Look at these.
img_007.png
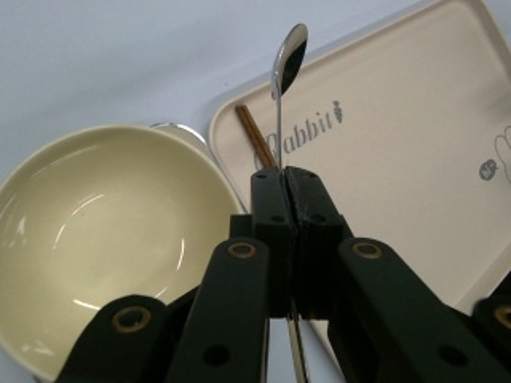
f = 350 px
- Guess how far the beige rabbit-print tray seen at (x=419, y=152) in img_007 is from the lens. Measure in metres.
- Around 0.336m
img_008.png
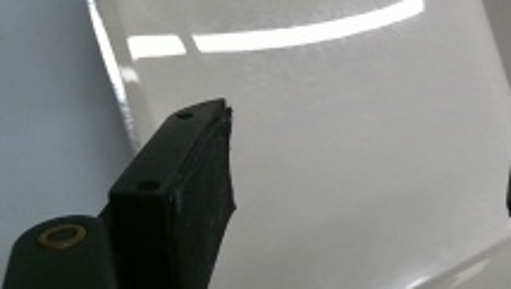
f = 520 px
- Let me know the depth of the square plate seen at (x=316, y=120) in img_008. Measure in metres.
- Around 0.171m
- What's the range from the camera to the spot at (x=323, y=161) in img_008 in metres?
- Around 0.170m
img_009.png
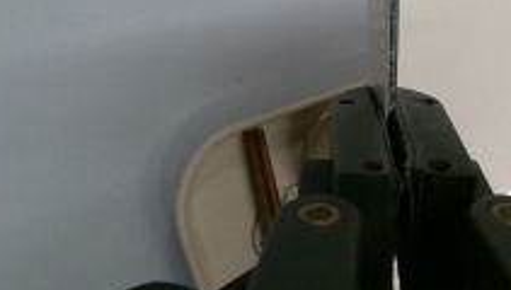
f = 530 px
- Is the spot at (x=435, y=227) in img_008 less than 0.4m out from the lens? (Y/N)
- Y
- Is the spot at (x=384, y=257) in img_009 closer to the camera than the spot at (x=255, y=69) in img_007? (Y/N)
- Y
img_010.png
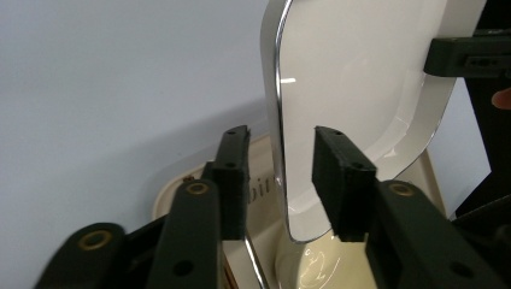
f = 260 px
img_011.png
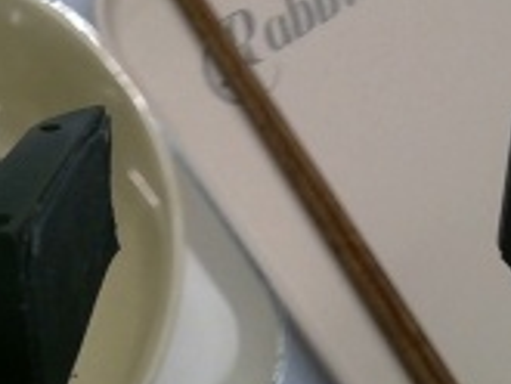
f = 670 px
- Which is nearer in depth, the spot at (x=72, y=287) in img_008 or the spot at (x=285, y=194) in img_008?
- The spot at (x=72, y=287) in img_008
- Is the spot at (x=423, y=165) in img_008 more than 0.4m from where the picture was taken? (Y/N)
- N
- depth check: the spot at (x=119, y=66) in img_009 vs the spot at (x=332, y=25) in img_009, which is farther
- The spot at (x=332, y=25) in img_009
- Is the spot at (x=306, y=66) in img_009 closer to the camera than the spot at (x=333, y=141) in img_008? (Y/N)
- N
